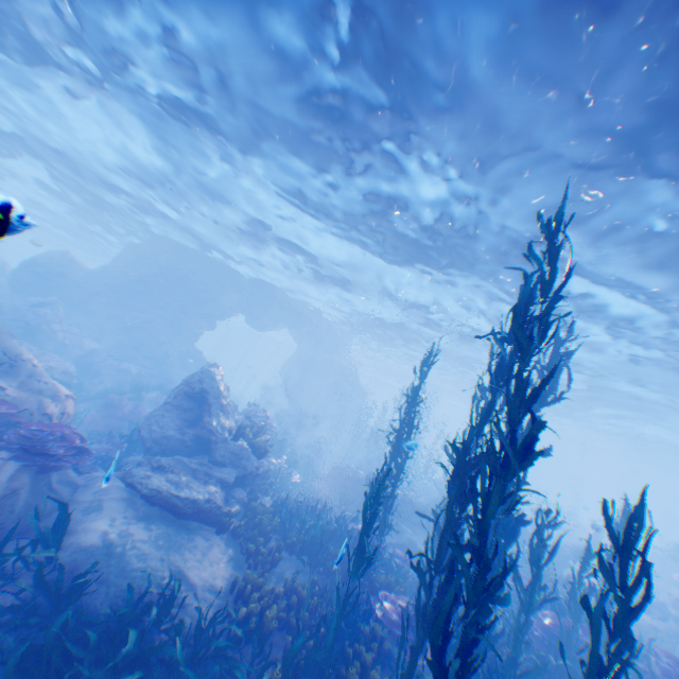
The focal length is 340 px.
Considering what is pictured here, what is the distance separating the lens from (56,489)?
8.08 m

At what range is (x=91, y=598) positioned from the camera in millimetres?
5984

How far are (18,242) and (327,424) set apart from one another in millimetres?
69475

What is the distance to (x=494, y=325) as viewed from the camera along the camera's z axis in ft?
68.9

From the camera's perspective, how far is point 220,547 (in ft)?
27.9

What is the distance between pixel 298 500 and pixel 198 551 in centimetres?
644

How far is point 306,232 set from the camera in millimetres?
17969

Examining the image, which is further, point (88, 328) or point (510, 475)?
point (88, 328)

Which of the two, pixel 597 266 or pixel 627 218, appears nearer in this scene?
pixel 627 218

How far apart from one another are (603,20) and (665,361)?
1819 cm

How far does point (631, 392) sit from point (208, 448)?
91.5 ft

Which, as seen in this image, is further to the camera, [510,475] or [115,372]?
[115,372]

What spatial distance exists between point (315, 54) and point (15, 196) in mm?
38357

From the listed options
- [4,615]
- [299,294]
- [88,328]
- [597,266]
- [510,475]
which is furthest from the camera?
[299,294]

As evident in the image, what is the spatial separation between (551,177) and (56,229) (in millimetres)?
49753

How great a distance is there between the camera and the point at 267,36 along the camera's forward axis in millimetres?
8445

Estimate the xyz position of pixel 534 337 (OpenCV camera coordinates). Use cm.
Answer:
(240, -2, 419)

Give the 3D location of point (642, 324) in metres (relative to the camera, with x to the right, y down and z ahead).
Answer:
(13.40, -0.68, 15.02)

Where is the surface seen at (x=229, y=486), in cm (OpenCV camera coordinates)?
(-357, 478, 1104)

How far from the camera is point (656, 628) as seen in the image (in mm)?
14477

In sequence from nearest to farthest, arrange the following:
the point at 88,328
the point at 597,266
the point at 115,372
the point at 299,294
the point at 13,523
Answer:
1. the point at 13,523
2. the point at 597,266
3. the point at 115,372
4. the point at 88,328
5. the point at 299,294

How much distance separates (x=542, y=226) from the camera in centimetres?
507

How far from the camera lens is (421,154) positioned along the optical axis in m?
10.3
